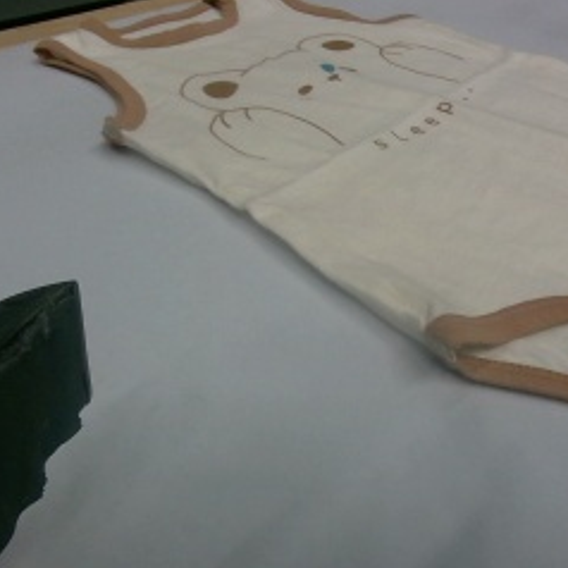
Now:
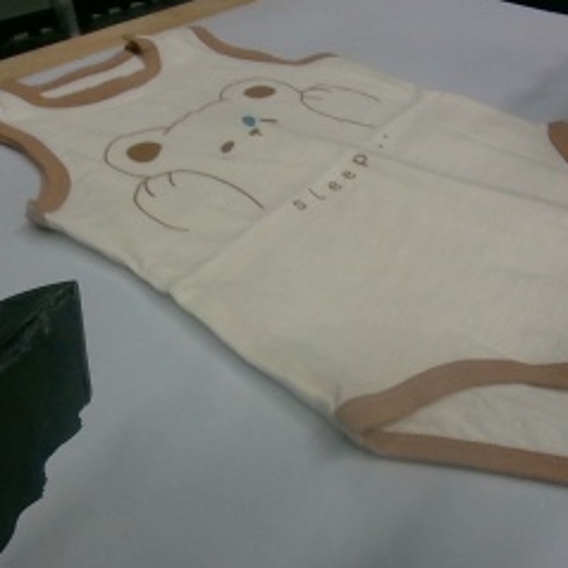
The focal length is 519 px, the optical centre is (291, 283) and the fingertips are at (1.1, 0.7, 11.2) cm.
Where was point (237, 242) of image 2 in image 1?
[316, 171]
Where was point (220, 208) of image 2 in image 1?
[298, 142]
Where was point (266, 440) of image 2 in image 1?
[347, 354]
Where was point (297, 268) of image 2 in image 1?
[379, 199]
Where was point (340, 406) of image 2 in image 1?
[431, 323]
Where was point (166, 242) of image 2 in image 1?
[243, 166]
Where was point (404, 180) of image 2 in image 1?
[492, 129]
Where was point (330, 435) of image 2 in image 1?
[418, 355]
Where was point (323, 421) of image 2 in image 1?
[410, 341]
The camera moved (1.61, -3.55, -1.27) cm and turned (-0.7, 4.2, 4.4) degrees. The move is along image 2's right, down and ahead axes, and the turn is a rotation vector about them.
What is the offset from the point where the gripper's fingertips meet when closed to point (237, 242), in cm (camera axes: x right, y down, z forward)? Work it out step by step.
In image 1: (316, 171)
Lens distortion: small
With the camera's turn undone = (316, 171) rotated by (0.7, -4.2, -4.4) degrees = (269, 164)
Shift in y = 164 - 242 = -78 px
Pixels from centre = 164 - 283 = -119 px
Depth = (focal length * move down - pixels from centre * move ahead) / shift = (519 * (-3.55) - (-119) * (-1.27)) / (-78) = (-1842.45 - 151.13) / (-78) = -1993.58 / (-78) = 25.6 cm
Right of the camera = (x - centre x) * depth / focal length = (237 - 291) * 25.6 / 519 = -2.7 cm
Down from the camera = (y - centre y) * depth / focal length = (242 - 283) * 25.6 / 519 = -2.0 cm
Offset = (right, down, depth) - fingertips = (-2.7, -2.0, 25.6) - (1.1, 0.7, 11.2) = (-3.8, -2.7, 14.4) cm
Between the fingers? no
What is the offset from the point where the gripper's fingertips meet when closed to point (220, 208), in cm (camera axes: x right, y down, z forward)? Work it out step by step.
In image 1: (298, 142)
Lens distortion: small
With the camera's turn undone = (298, 142) rotated by (0.7, -4.2, -4.4) degrees = (249, 136)
Shift in y = 136 - 208 = -72 px
Pixels from centre = 136 - 283 = -147 px
Depth = (focal length * move down - pixels from centre * move ahead) / shift = (519 * (-3.55) - (-147) * (-1.27)) / (-72) = (-1842.45 - 186.69) / (-72) = -2029.14 / (-72) = 28.2 cm
Right of the camera = (x - centre x) * depth / focal length = (220 - 291) * 28.2 / 519 = -3.9 cm
Down from the camera = (y - centre y) * depth / focal length = (208 - 283) * 28.2 / 519 = -4.1 cm
Offset = (right, down, depth) - fingertips = (-3.9, -4.1, 28.2) - (1.1, 0.7, 11.2) = (-5.0, -4.8, 17.0) cm
Between the fingers? no
